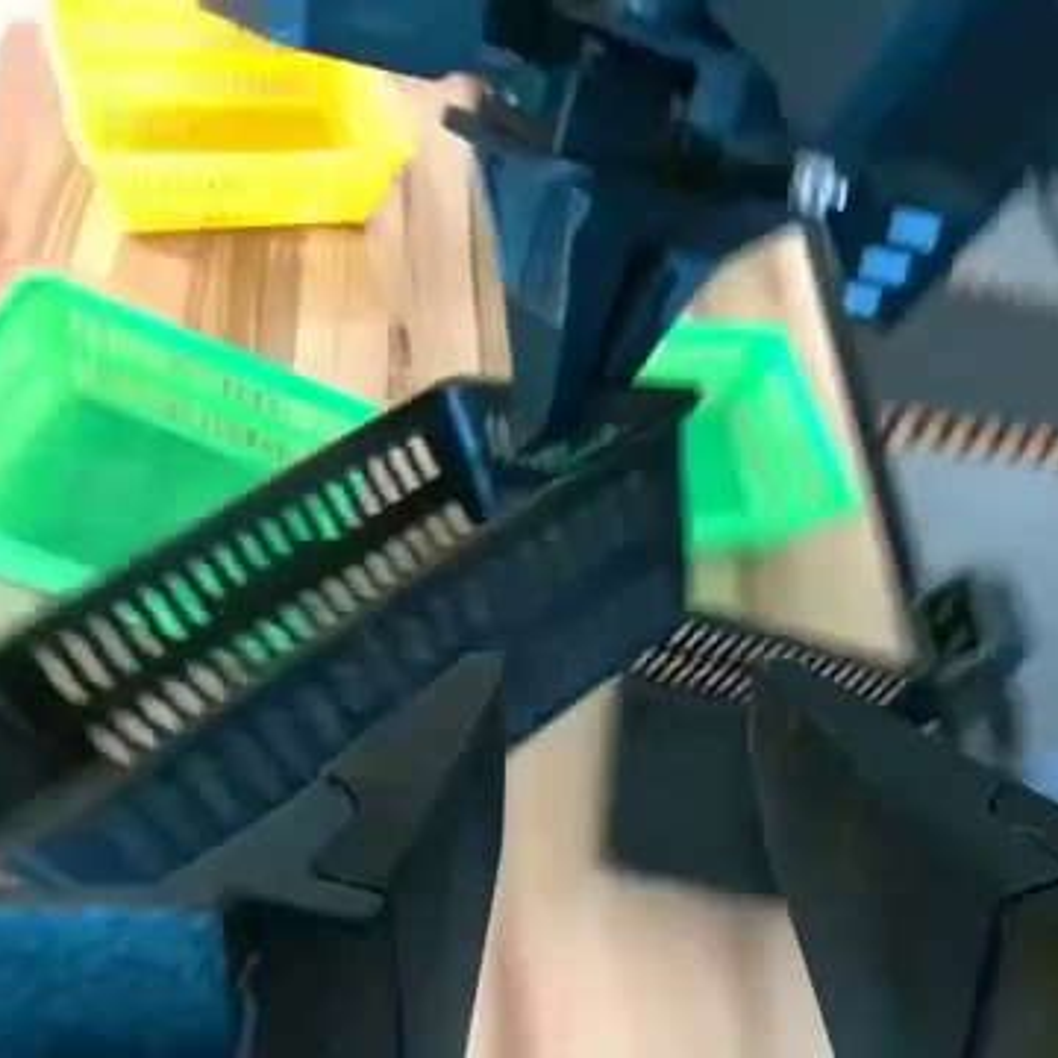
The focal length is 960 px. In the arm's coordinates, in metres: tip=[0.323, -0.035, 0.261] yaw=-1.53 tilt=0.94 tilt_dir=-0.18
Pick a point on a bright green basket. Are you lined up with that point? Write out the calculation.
Bright green basket: pixel (771, 486)
Where the gripper would land if lowered vertically: (367, 989)
Gap right in the image: about 0.185 m
Gap up in the image: about 0.249 m
Image right, in the arm's axes = (cos(yaw), sin(yaw)) = (cos(-1.53), sin(-1.53)) = (0.041, -0.999)
Image up, in the arm's axes = (-sin(yaw), cos(yaw)) = (0.999, 0.041)
Move = gap right * image right + gap up * image up = 0.185 * (0.041, -0.999) + 0.249 * (0.999, 0.041) = (0.256, -0.175) m
Target = tip + move = (0.323, -0.035) + (0.256, -0.175) = (0.579, -0.210) m
Distance to move = sqrt(0.256^2 + (-0.175)^2) = 0.310 m
Lined up (within 0.02 m)? 0.310 >= 0.02, so no
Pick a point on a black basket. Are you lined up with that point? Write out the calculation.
Black basket: pixel (686, 812)
Where the gripper would land if lowered vertically: (367, 989)
Gap right in the image: about 0.129 m
Gap up in the image: about 0.075 m
Image right, in the arm's axes = (cos(yaw), sin(yaw)) = (cos(-1.53), sin(-1.53)) = (0.041, -0.999)
Image up, in the arm's axes = (-sin(yaw), cos(yaw)) = (0.999, 0.041)
Move = gap right * image right + gap up * image up = 0.129 * (0.041, -0.999) + 0.075 * (0.999, 0.041) = (0.080, -0.126) m
Target = tip + move = (0.323, -0.035) + (0.080, -0.126) = (0.403, -0.161) m
Distance to move = sqrt(0.080^2 + (-0.126)^2) = 0.149 m
Lined up (within 0.02 m)? 0.149 >= 0.02, so no
